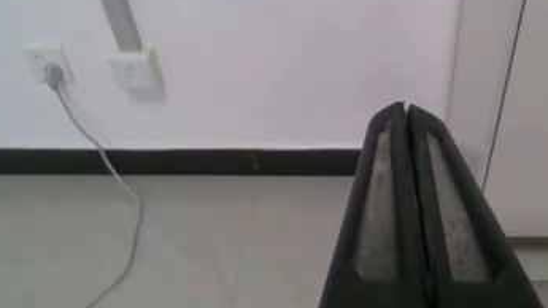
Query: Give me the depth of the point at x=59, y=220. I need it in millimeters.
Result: That's 1098 mm.
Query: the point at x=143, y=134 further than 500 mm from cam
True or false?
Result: true
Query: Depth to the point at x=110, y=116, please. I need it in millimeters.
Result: 1069 mm.
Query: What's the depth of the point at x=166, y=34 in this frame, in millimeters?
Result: Its depth is about 935 mm.
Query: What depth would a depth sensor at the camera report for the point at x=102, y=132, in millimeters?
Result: 1099 mm, roughly.
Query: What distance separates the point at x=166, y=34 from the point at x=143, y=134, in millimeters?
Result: About 240 mm apart.
